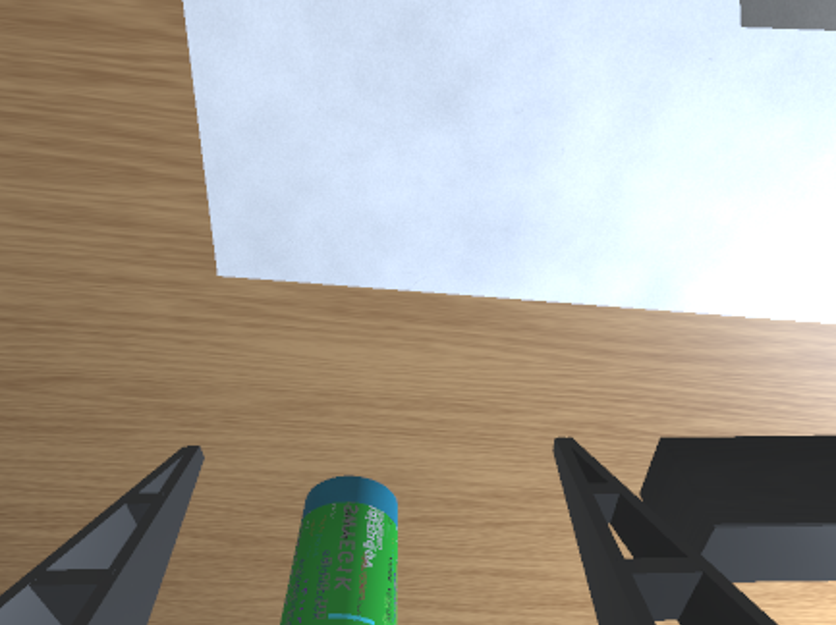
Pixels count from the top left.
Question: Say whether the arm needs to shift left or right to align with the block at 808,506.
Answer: Right.

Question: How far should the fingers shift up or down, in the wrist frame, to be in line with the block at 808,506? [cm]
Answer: Down 8.0 centimetres.

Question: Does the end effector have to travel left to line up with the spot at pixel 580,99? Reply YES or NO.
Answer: NO.

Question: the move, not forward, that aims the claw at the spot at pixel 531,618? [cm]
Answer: Right 8.8 centimetres, down 24.8 centimetres.

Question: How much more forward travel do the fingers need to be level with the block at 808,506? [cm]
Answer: 4.0 centimetres.

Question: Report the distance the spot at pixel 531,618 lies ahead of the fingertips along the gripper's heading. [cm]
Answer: 7.6 centimetres.

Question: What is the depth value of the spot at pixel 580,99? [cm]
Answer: 14.8 centimetres.

